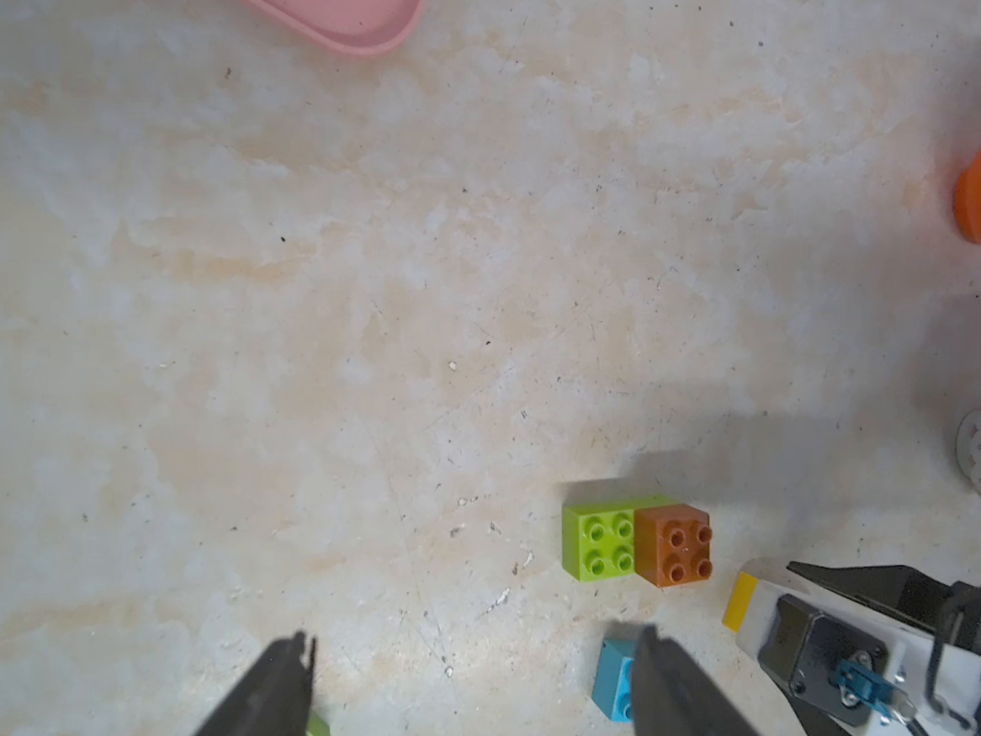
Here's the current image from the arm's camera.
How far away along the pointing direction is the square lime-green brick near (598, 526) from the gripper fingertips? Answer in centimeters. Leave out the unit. 14.8
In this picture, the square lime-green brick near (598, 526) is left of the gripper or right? right
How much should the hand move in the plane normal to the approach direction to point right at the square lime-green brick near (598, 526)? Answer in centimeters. 7.1 right, 11.9 down
